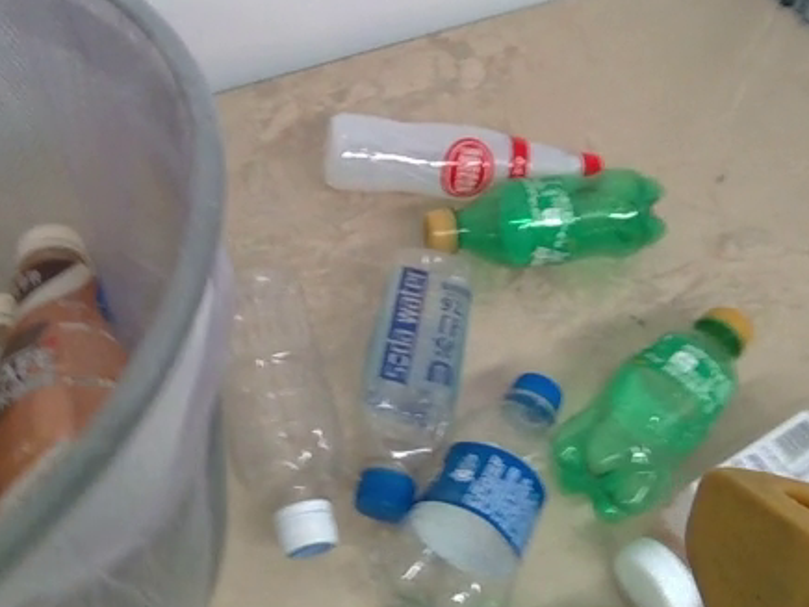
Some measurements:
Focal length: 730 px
Pulled directly away from the camera, would the white cap at column 307, row 526 lead the way ahead of the red cap at column 590, row 164?
no
Which way in the image would the white cap at column 307, row 526 need to slide to cover the yellow cap at column 440, row 231, right or left?
right
Would the red cap at column 590, row 164 need a longer hook than the white cap at column 307, row 526 to pull it in to the camera?
yes
Suppose the red cap at column 590, row 164 is to be moved into the white cap at column 307, row 526's column of the photo. Is the needed shift toward the left?
yes
Is a right pan the correct fix for the red cap at column 590, row 164 being off-centre?
yes
